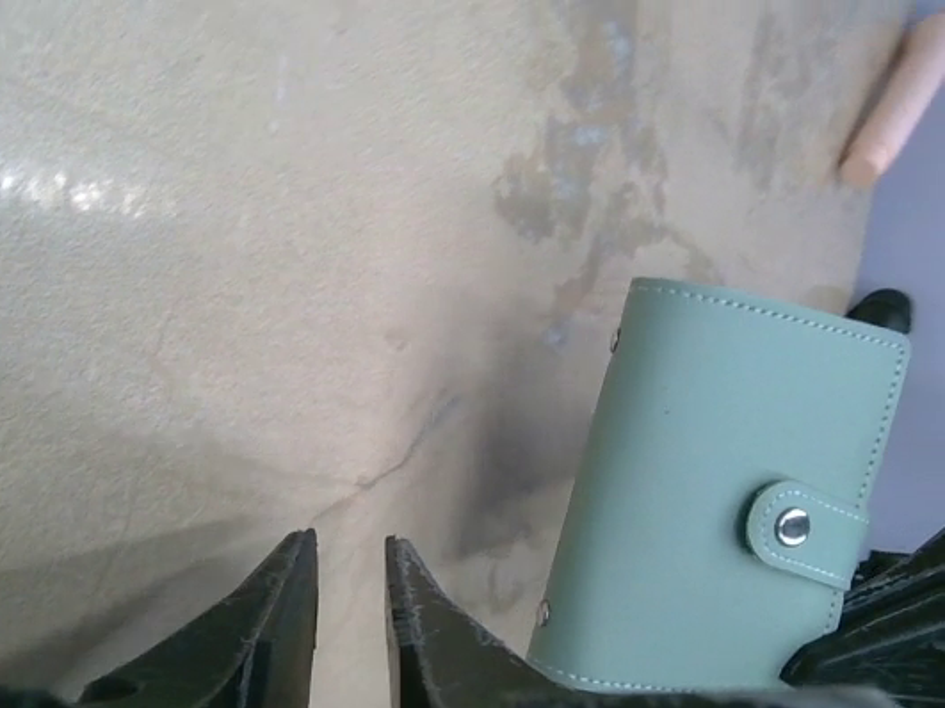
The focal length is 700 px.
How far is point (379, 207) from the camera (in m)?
0.169
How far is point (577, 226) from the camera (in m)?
0.242
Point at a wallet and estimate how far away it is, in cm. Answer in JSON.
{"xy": [714, 532], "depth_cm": 17.6}
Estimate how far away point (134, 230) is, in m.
0.125
